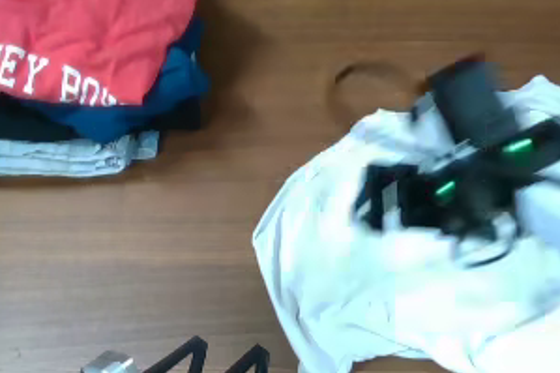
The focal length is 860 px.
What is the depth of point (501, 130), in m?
0.667
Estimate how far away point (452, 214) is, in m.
0.744
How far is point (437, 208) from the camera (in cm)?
75.4
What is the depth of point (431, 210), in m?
0.761
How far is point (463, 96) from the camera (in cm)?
66.0
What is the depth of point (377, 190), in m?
0.773
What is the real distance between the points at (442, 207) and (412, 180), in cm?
4.3
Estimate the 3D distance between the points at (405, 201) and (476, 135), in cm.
11.9
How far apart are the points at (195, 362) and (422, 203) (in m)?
0.250
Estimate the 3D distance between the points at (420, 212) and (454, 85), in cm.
14.2
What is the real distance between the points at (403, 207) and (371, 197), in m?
0.031
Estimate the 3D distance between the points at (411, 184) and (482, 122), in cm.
12.1
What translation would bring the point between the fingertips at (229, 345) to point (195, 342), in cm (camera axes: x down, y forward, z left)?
-0.2, 3.0, 3.6
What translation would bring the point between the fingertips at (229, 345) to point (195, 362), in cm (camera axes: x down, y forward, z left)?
1.7, 3.2, 3.7
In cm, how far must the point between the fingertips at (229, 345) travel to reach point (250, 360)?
5.4
